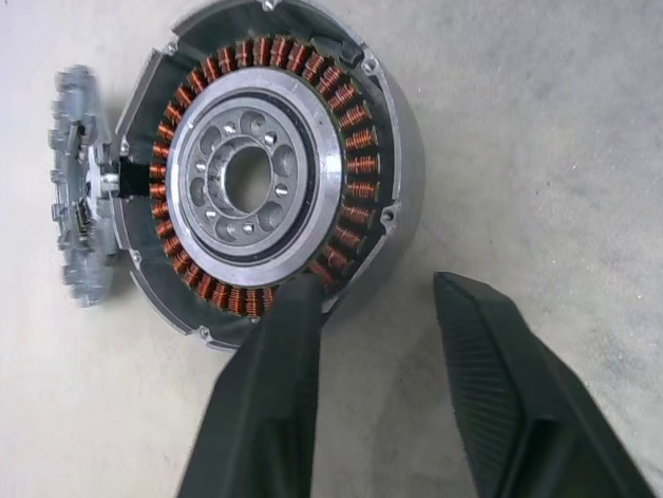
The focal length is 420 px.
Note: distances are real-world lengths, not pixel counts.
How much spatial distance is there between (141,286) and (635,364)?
0.447 feet

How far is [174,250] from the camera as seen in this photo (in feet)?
0.439

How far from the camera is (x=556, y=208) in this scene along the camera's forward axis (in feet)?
0.313

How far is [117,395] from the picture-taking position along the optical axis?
16.2 centimetres

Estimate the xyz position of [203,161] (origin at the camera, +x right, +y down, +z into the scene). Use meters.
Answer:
(-0.038, -0.026, 0.124)

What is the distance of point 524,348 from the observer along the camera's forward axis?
0.070 m

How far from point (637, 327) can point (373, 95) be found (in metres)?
0.082

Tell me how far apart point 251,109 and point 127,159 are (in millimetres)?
55

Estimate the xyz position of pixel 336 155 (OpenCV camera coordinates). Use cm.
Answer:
(0.1, -2.4, 10.7)

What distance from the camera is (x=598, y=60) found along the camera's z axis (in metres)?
0.092

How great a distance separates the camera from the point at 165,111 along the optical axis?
136 millimetres

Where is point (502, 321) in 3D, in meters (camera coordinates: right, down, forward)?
(0.032, 0.014, 0.077)

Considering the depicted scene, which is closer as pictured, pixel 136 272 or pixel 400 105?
pixel 400 105

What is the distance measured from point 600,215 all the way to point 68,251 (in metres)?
0.165

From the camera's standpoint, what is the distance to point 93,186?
135 mm

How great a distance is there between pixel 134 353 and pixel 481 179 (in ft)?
0.449

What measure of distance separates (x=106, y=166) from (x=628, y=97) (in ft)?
0.491

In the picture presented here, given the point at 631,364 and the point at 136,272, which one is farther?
the point at 136,272

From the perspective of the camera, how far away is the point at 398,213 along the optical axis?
105mm

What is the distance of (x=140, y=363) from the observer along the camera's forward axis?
155mm

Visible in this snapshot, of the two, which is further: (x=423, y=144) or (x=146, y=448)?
(x=146, y=448)
